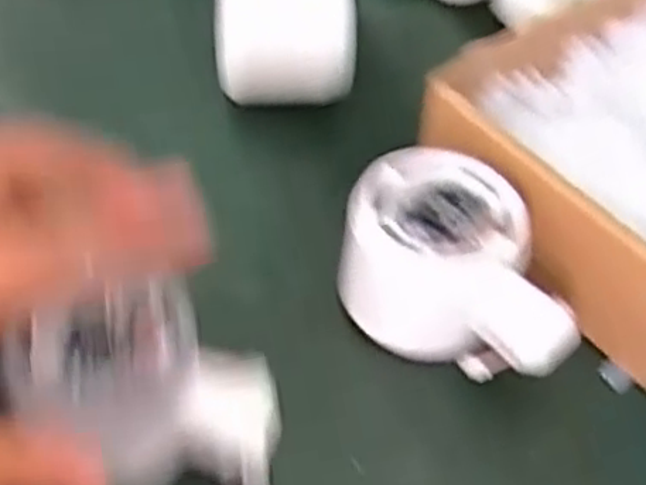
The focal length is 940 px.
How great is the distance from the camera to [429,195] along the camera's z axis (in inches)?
13.26

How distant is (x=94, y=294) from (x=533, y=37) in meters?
0.232

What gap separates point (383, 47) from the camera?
54.2 cm

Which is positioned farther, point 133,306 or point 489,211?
point 489,211

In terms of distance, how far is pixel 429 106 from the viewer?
375mm

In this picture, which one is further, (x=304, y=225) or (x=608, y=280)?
(x=304, y=225)

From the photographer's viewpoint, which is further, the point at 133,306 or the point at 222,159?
the point at 222,159

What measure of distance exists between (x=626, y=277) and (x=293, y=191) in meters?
0.176

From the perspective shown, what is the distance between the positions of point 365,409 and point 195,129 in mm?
174

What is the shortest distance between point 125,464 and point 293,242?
0.213 m

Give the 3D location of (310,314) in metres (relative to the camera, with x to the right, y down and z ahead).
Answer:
(-0.007, 0.037, 0.489)

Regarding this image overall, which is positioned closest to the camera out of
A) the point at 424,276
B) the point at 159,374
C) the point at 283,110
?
the point at 159,374

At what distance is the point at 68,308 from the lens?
27.3 cm

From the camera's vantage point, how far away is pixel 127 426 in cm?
27.5

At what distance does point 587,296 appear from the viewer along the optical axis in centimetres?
34.9

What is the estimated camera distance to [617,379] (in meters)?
0.346

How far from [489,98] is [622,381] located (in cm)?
12.5

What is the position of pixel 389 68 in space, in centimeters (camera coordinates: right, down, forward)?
(3.7, -9.8, 54.6)

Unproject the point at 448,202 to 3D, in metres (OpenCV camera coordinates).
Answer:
(0.043, -0.013, 0.333)

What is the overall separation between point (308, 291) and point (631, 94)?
0.177 meters

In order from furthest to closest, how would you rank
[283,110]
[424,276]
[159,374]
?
[283,110]
[424,276]
[159,374]

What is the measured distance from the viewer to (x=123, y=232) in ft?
0.891

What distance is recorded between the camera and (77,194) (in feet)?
0.890
